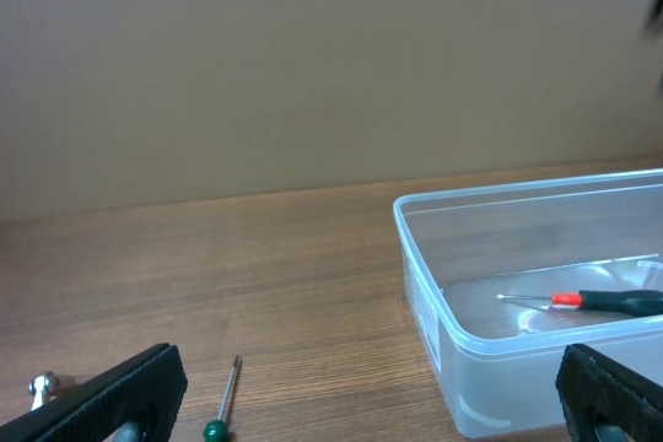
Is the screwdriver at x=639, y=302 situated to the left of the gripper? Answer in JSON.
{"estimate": false}
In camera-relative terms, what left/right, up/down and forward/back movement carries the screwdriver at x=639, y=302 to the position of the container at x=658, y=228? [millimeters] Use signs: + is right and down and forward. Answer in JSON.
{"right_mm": 57, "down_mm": -62, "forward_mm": 55}
